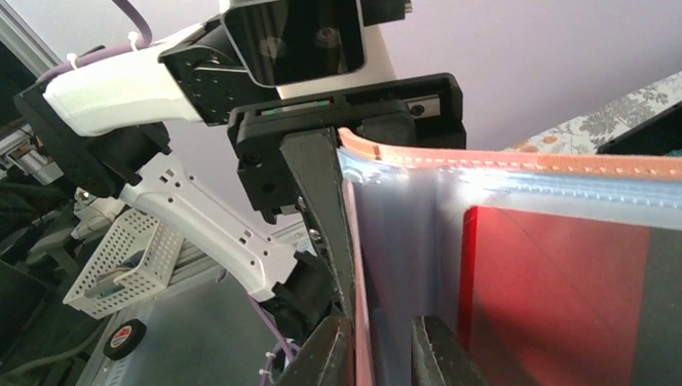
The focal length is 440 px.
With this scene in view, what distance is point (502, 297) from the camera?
0.10 metres

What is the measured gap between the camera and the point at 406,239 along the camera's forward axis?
0.360 ft

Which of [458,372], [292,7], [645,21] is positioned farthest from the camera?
[645,21]

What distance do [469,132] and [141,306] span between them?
29.58 inches

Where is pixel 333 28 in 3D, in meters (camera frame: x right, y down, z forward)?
(-0.002, -0.052, 0.139)

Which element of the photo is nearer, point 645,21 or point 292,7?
point 292,7

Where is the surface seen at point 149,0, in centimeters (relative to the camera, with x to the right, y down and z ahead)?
(-27.0, -27.4, 64.1)

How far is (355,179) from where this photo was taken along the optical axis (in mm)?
114

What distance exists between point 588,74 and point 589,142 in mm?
137

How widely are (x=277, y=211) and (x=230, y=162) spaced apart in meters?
0.60

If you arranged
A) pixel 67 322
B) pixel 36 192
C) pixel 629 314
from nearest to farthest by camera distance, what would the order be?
pixel 629 314 → pixel 67 322 → pixel 36 192

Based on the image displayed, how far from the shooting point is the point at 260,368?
652 millimetres

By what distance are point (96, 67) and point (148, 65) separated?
0.246 ft

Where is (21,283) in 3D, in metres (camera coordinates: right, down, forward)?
(-1.407, 0.401, 2.074)

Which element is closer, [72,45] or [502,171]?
[502,171]

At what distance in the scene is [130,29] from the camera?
2.234 feet

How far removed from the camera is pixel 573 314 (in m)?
0.09

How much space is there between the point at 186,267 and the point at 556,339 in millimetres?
972

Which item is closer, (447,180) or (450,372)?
(450,372)

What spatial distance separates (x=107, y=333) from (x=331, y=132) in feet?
3.13

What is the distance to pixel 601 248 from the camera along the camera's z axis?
0.09 meters

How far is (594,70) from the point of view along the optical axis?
69.9 centimetres

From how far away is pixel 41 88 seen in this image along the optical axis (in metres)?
0.40
